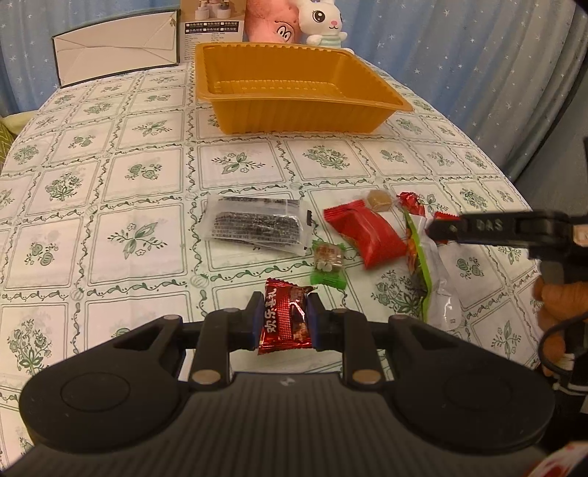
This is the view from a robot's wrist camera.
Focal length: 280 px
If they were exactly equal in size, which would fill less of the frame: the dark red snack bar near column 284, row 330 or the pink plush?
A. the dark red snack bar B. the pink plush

B.

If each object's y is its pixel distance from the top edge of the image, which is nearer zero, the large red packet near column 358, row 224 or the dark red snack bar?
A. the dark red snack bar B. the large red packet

B.

